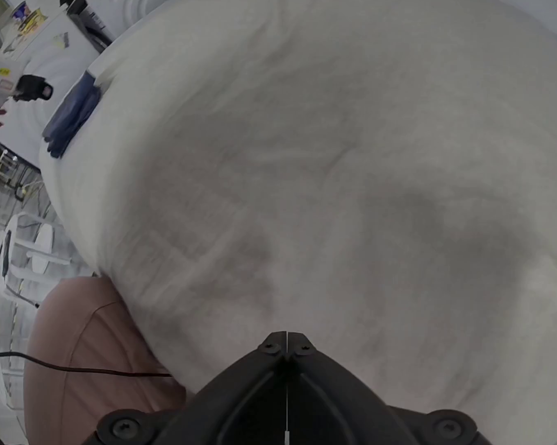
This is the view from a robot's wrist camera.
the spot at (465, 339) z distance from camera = 104mm
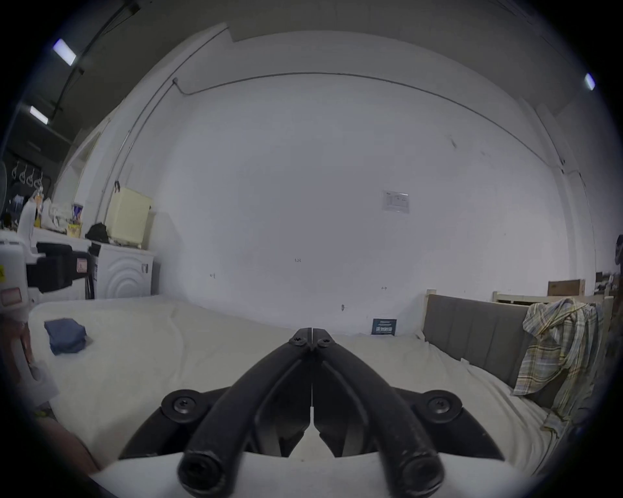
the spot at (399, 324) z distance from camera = 1131mm
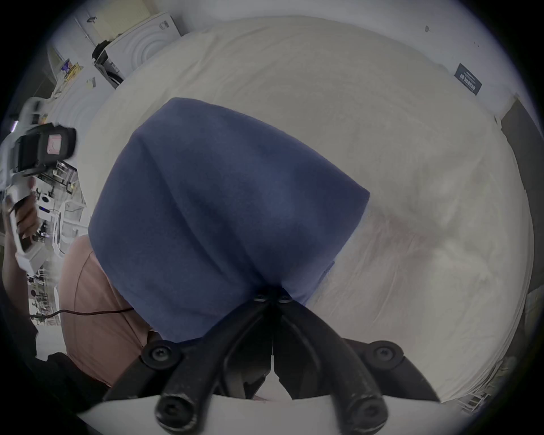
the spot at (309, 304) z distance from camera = 110mm
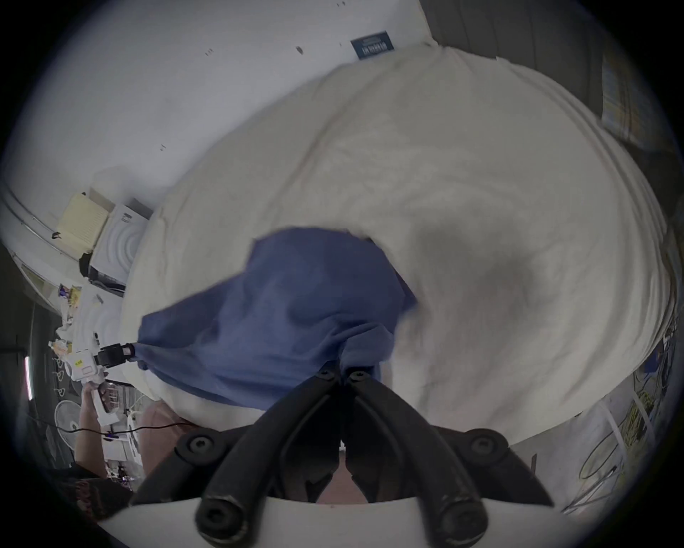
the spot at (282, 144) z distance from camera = 356mm
